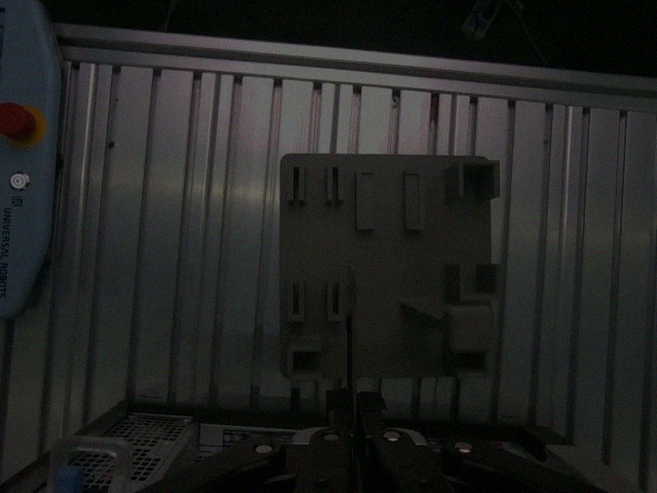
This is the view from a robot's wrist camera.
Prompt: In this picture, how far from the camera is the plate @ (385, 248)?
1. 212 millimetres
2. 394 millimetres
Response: 2. 394 millimetres

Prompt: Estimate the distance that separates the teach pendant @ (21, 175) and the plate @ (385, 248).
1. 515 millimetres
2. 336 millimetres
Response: 2. 336 millimetres

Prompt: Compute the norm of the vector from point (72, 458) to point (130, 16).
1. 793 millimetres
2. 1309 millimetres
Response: 2. 1309 millimetres

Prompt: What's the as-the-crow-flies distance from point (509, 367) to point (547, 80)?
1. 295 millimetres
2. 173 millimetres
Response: 1. 295 millimetres

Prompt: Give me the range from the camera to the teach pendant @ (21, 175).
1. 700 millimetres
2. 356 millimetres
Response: 2. 356 millimetres

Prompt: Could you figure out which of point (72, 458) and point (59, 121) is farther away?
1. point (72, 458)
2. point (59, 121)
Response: 2. point (59, 121)

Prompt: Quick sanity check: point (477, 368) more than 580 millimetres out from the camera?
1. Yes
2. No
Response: 2. No

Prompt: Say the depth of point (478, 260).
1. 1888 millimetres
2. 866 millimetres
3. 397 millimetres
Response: 3. 397 millimetres

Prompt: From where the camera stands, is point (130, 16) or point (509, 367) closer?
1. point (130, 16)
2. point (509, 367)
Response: 2. point (509, 367)

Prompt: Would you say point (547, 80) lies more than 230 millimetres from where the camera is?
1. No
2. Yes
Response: 2. Yes

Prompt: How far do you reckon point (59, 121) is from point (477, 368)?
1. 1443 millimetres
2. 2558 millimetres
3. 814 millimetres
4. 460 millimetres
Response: 4. 460 millimetres

